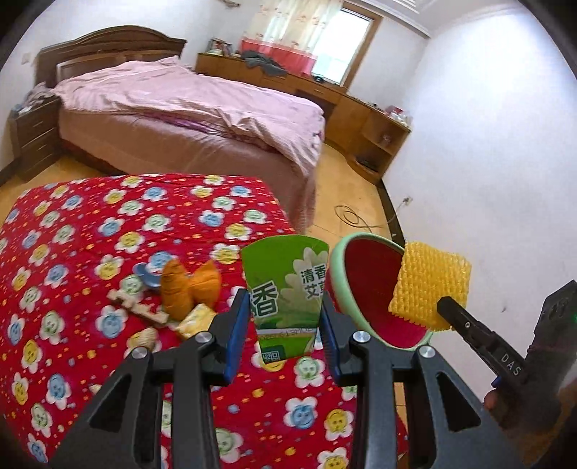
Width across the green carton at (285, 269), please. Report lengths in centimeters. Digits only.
3.7
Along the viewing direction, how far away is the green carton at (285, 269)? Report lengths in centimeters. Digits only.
10.7
